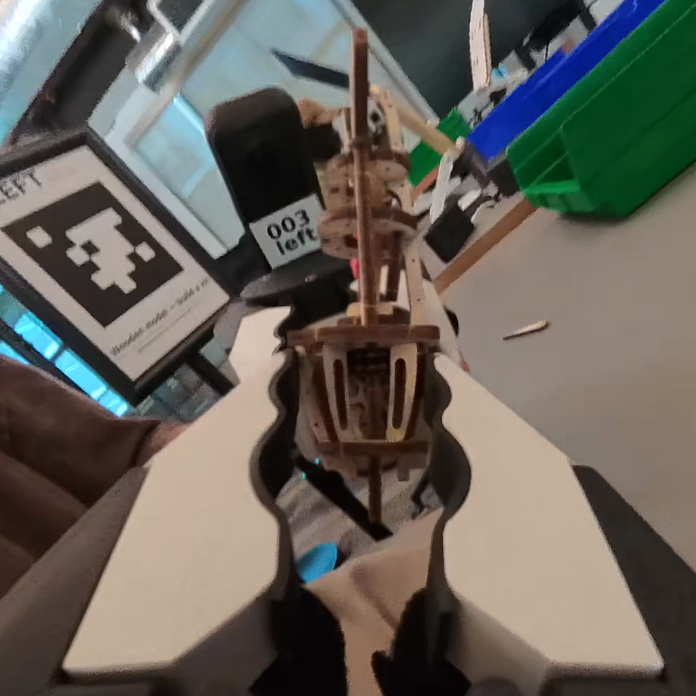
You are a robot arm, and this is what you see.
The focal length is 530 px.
How far away does point (164,507) sit from the point where this was shot? -> Estimated at 84 millimetres.
Point (355,462) is how far from the camera? -> Roughly 141 millimetres.
If you stretched a string from point (640,299) straight to point (164,507), how long would it be? -> Straight line: 354 millimetres.
In terms of depth, which comes first from the camera: point (550,132) or point (602,107)? -> Point (602,107) is nearer.
Please estimate how far point (602,334) lies from point (550,132). -> About 393 millimetres apart.
When you look at this picture and think about how far things are from the camera, which would you say is nearer, point (602,334) or point (562,6)? -> Should be point (602,334).
Point (562,6) from point (602,107), distance? -> roughly 3809 millimetres
